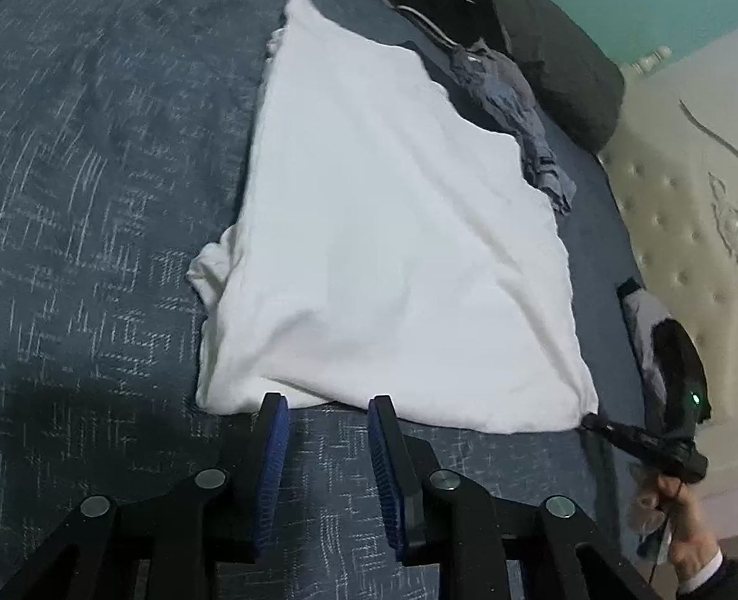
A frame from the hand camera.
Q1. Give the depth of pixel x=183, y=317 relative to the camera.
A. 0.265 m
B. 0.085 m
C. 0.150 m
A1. C.

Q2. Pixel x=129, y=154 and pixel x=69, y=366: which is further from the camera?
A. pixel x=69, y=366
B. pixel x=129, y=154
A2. B.

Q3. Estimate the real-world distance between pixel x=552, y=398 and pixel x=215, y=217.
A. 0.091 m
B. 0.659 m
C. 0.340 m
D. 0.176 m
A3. C.

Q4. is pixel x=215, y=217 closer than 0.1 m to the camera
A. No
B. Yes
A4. A.

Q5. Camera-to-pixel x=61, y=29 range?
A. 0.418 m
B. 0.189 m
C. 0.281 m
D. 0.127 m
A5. D.

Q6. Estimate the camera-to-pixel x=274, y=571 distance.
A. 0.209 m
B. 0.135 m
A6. B.

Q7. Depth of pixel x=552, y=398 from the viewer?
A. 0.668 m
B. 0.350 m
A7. B.

